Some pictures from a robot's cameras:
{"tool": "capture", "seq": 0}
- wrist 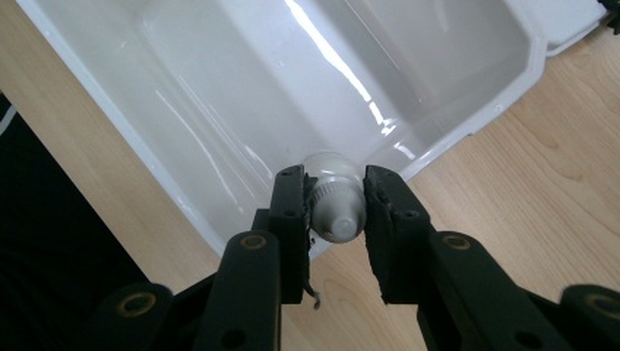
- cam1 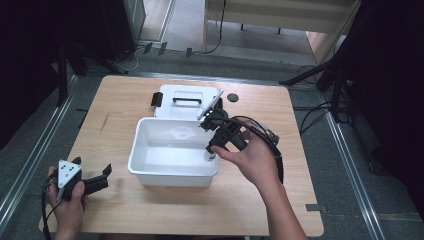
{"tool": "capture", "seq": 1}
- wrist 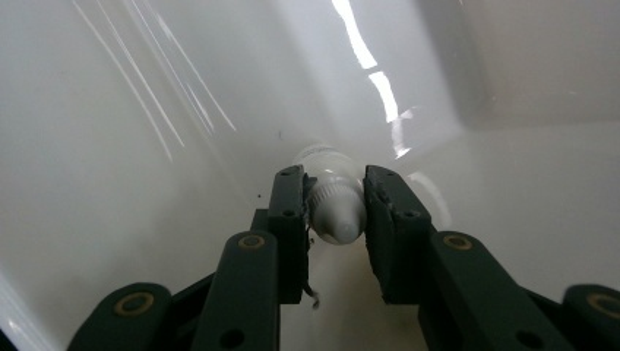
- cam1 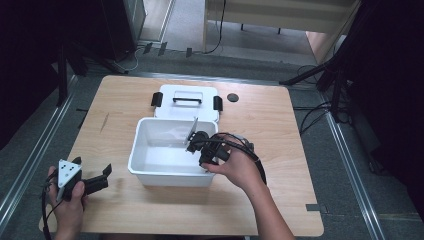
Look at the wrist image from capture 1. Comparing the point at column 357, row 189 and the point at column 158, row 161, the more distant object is the point at column 158, row 161.
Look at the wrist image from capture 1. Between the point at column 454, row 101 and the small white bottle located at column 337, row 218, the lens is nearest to the small white bottle located at column 337, row 218.
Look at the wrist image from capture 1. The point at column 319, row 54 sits 165 millimetres from the camera.
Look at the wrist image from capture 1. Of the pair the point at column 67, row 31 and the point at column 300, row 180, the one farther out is the point at column 67, row 31.
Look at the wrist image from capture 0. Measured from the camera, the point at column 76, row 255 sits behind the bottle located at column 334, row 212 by 335 millimetres.
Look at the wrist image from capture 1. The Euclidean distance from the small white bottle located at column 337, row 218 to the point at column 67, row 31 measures 167 millimetres.
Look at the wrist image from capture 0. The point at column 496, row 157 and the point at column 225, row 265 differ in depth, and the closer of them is the point at column 225, row 265.
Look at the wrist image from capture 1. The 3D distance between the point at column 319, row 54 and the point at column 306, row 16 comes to 20 millimetres.
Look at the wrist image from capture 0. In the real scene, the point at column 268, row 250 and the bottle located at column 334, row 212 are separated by 30 millimetres, point to point.
